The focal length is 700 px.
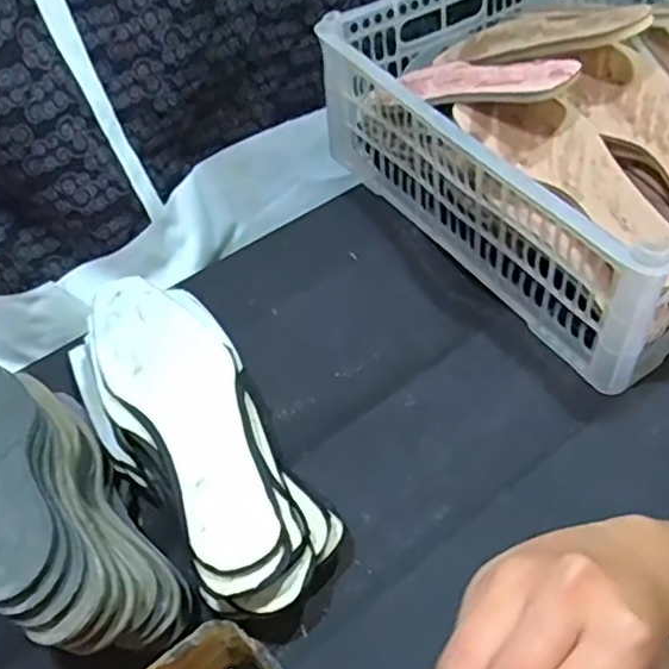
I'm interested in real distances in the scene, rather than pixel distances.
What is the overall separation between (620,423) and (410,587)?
226 mm

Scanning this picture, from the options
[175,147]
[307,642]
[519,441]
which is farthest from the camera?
[175,147]

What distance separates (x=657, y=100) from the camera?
0.60 meters

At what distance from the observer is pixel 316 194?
1020 mm

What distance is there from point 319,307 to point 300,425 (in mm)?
132

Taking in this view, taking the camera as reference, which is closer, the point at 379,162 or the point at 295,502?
the point at 295,502

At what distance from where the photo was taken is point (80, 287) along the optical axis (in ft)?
2.74

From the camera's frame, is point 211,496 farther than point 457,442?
No

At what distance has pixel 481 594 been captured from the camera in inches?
9.02

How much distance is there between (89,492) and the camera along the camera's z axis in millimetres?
481

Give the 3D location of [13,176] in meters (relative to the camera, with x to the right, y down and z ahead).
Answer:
(-0.306, -0.148, 0.709)

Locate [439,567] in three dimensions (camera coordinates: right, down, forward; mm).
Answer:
(77, 170, 489)

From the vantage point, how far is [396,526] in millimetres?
508

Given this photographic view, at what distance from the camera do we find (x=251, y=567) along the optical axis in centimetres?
43.2

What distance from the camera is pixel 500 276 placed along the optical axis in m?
0.65

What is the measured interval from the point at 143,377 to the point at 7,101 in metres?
0.31

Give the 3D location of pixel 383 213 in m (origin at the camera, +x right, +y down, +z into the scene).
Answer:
(0.054, -0.124, 0.742)

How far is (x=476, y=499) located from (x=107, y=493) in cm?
27.9

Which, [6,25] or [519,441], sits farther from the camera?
[6,25]

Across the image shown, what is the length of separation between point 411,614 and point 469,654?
276 mm

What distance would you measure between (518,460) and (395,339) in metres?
0.17

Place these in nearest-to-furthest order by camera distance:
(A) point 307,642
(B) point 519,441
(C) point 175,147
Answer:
(A) point 307,642 < (B) point 519,441 < (C) point 175,147

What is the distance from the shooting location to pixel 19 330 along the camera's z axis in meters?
0.71
